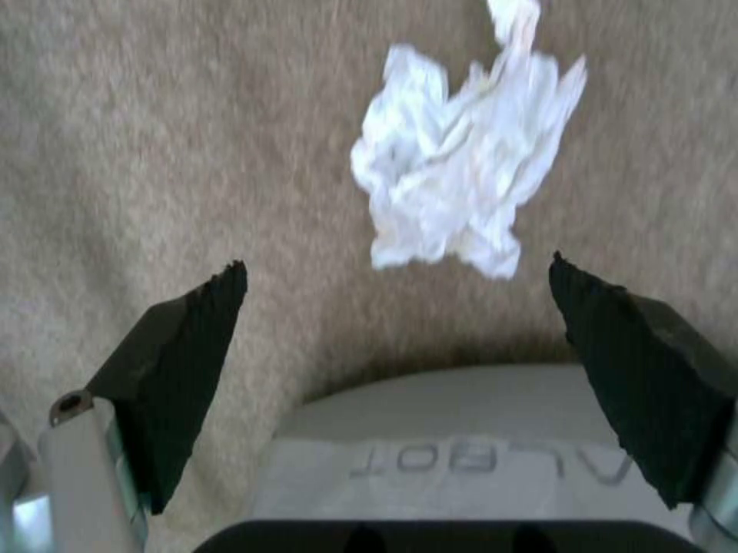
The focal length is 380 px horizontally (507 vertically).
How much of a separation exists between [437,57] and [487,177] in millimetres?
47

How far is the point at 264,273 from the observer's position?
25.4cm

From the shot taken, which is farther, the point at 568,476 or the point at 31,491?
the point at 568,476

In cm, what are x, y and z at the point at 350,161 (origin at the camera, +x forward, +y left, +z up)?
(20.2, 1.0, 4.8)

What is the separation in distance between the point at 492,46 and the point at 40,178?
0.315 meters

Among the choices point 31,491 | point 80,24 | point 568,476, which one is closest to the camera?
point 31,491

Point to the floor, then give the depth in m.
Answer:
[154, 153], 0.234 m

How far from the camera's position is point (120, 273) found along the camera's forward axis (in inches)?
11.65

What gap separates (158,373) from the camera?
0.256 ft

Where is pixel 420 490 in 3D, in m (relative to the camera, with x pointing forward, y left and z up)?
(0.163, -0.022, -0.069)

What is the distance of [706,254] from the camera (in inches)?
6.85

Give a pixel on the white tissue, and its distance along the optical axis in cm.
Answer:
(462, 169), 16.7 cm

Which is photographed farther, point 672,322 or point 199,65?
point 199,65

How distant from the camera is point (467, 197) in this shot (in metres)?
0.170

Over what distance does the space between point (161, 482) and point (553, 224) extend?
0.596ft

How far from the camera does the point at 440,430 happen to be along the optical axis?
17.9 cm

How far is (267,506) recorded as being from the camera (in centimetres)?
19.3

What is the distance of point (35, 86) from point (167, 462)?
0.847ft

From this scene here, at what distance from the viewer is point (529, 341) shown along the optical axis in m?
0.221
